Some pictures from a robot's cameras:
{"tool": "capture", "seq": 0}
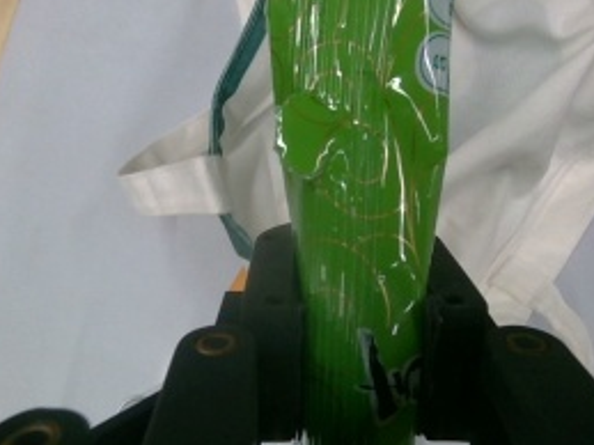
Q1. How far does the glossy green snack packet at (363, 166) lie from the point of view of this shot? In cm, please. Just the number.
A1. 7.8

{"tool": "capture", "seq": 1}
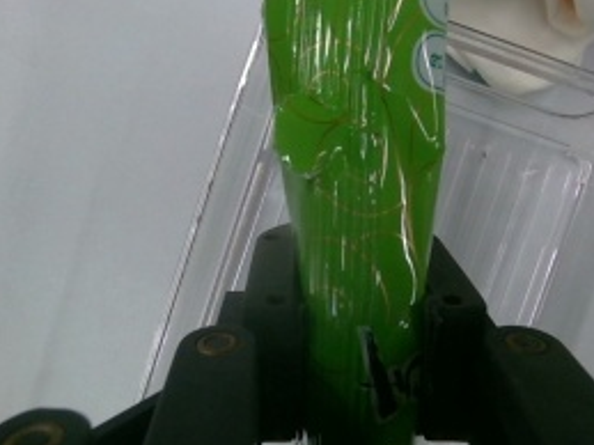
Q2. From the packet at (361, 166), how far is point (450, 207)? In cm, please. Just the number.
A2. 16.4

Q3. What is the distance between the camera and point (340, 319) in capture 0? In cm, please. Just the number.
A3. 8.0

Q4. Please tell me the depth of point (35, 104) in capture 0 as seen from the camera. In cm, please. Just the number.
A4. 35.1

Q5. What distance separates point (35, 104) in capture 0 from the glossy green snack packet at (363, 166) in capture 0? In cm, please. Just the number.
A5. 34.3

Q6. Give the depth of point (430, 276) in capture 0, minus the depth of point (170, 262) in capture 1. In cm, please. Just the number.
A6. -14.1

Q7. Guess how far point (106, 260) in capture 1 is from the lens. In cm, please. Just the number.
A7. 22.7

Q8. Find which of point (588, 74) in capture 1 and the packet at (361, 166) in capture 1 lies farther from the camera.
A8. point (588, 74) in capture 1

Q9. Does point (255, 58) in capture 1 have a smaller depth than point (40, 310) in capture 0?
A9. yes

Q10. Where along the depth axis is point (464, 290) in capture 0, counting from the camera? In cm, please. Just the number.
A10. 8.3

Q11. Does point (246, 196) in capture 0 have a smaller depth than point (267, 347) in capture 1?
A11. no

